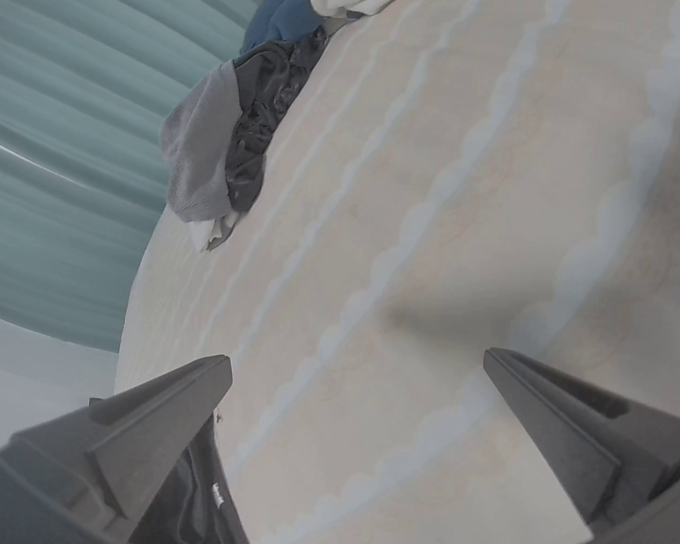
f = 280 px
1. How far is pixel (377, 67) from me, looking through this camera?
It's 0.203m away.
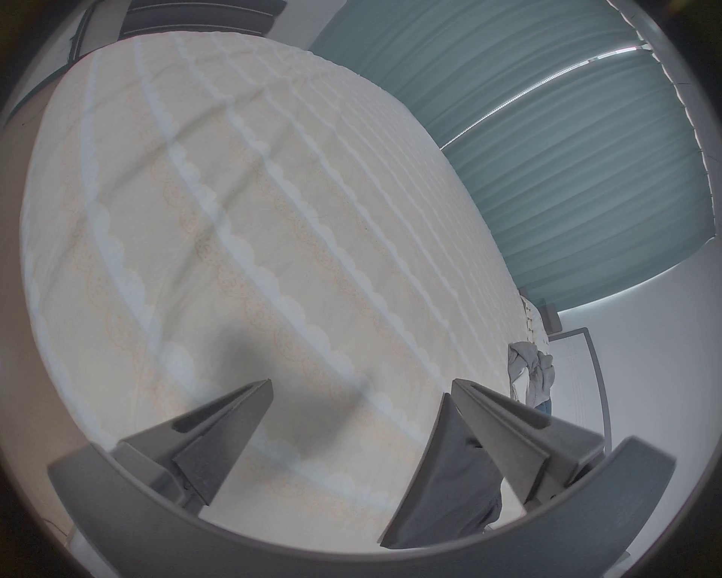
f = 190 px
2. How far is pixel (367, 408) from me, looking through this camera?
It's 0.151m away.
